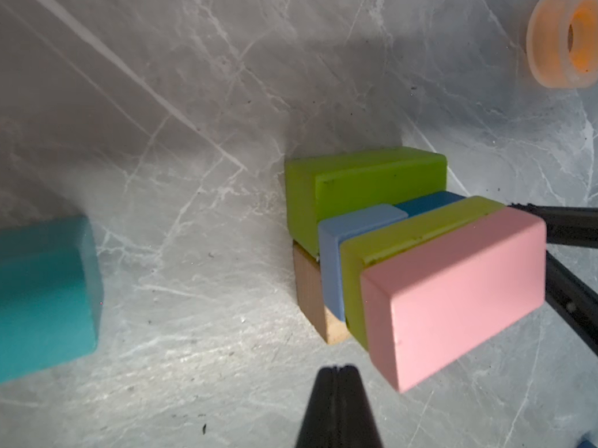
<question>For a two-finger grasp, how wide is the pink brick at [446, 293] (cm)?</question>
<answer>~3.2 cm</answer>
<question>Is the lime green brick at [335, 185] farther from the camera than the teal cube at [16, 293], or is it the other way around?</question>
<answer>The lime green brick</answer>
<question>What is the distance between the camera and the light blue cube at [339, 228] (cm)?</question>
<answer>~12.8 cm</answer>
